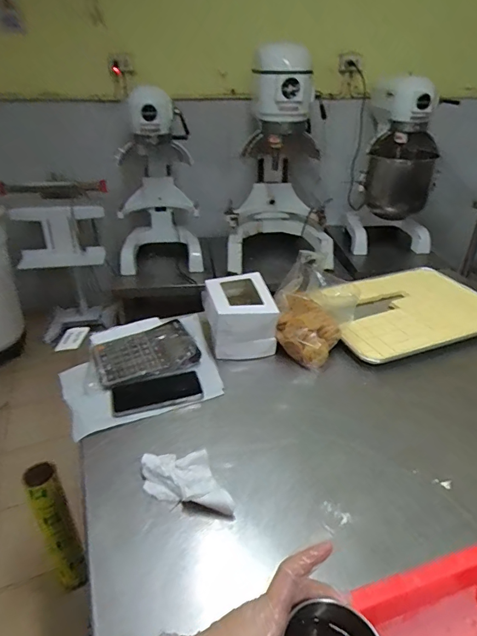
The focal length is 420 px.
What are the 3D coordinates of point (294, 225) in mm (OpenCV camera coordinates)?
(336, -553, 2520)

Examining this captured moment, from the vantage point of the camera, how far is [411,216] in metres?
2.398

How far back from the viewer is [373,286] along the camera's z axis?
45.90 inches

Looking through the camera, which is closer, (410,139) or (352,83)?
(410,139)

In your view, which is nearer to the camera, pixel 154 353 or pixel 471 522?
pixel 471 522

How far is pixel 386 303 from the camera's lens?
111.7 cm

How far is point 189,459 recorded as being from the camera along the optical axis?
0.640 meters

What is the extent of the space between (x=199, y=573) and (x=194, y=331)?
1.693 ft

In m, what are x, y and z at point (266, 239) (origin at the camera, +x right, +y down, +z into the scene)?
(0.168, -0.465, 2.470)

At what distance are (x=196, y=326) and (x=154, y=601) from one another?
0.569 metres

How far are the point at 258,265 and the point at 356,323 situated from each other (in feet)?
4.674

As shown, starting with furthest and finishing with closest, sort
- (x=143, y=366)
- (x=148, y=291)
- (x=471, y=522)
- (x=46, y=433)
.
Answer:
1. (x=148, y=291)
2. (x=46, y=433)
3. (x=143, y=366)
4. (x=471, y=522)

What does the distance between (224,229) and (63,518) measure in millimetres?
1758

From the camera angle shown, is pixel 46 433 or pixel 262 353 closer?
pixel 262 353

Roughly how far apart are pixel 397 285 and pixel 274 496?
2.514 feet

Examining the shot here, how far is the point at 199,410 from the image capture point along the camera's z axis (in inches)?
30.80

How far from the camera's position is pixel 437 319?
1.069 meters

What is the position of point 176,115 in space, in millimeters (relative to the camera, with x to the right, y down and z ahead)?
(-297, -963, 1998)

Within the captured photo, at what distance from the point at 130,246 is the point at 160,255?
199mm

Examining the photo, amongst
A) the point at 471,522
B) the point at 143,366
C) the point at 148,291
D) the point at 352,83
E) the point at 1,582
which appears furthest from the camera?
the point at 352,83

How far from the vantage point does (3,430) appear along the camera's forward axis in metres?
1.915

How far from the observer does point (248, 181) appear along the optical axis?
7.575 feet

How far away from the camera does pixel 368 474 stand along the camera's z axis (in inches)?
25.59
